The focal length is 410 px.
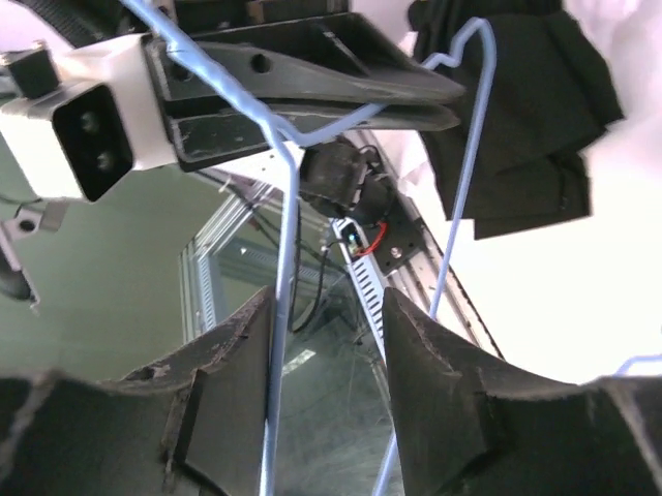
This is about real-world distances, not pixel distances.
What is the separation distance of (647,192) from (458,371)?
38.5cm

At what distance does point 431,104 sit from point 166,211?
4.769 feet

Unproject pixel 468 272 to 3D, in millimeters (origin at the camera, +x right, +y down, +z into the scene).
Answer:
(150, 27, 453)

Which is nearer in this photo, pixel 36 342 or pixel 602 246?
pixel 602 246

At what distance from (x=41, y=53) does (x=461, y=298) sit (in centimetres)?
41.4

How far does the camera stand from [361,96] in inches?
6.41

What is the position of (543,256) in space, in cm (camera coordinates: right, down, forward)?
(20.9, 0.9, 40.1)

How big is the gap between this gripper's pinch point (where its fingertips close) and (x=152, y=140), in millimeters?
113

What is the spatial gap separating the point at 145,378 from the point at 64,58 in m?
0.16

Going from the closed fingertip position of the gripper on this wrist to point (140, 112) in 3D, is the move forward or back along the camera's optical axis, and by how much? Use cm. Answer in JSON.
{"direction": "forward", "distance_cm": 2.9}

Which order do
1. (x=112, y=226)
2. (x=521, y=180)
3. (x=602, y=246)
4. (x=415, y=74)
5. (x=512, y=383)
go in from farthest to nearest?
1. (x=112, y=226)
2. (x=521, y=180)
3. (x=602, y=246)
4. (x=415, y=74)
5. (x=512, y=383)

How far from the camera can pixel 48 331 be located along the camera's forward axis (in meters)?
1.42

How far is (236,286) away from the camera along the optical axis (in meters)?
1.13

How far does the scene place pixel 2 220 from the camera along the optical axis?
647mm

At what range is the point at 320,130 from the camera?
17.2cm

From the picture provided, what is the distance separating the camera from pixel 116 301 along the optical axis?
149.3cm

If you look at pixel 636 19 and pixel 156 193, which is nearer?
pixel 636 19

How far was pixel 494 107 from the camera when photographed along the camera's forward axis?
0.41 m

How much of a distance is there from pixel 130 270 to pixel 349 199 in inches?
49.82

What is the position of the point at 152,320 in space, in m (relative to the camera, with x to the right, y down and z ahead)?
(-0.723, 0.291, 1.599)

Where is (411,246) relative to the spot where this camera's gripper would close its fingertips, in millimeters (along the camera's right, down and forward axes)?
(99, -19, 363)

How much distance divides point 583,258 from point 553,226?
0.143 ft

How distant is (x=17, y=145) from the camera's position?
0.498 feet

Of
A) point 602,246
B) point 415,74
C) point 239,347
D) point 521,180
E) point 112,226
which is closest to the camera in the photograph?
point 239,347

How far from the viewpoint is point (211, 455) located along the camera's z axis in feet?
0.23

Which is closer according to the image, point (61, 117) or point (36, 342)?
point (61, 117)

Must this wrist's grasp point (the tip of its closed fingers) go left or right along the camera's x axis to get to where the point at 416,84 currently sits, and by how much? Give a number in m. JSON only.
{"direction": "right", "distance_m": 0.035}
